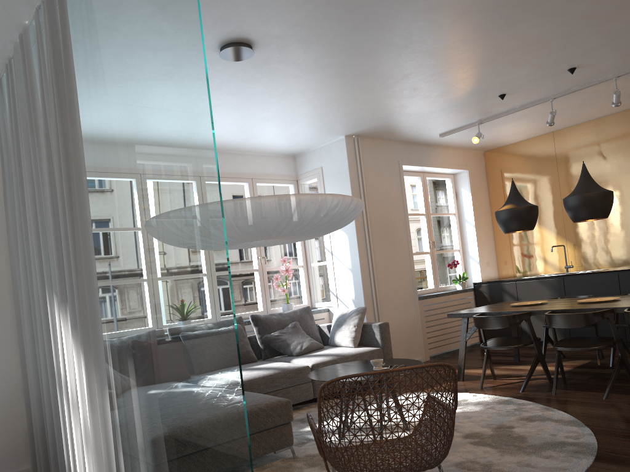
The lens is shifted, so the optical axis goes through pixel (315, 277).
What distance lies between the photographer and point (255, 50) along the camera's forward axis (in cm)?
377

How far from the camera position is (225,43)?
361cm

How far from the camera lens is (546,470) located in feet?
9.45

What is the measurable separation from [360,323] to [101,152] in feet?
11.6

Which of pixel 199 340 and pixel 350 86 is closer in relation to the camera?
pixel 199 340

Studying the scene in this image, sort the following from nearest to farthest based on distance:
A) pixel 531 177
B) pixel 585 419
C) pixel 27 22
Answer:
pixel 27 22 < pixel 585 419 < pixel 531 177

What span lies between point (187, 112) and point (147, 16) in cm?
51

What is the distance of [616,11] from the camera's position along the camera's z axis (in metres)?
3.83

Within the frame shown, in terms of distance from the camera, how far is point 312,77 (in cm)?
439

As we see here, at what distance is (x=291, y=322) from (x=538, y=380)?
2.51 metres

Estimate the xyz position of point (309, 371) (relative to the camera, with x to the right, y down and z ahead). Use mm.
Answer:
(-47, 856, 4918)

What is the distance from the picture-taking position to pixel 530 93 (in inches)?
216

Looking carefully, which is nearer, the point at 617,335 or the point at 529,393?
the point at 617,335

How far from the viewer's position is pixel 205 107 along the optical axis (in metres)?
1.85

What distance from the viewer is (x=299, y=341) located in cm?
555

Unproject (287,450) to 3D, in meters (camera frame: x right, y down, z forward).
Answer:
(-0.19, 1.20, 3.74)

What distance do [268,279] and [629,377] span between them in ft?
168

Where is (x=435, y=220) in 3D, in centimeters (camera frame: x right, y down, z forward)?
(1171, -545, 5298)

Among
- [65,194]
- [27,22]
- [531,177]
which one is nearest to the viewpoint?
[65,194]

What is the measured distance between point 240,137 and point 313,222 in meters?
2.97

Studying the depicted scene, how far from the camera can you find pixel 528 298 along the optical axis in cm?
699

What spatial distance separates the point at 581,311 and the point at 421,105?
2.51 m

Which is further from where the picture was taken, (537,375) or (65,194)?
(537,375)
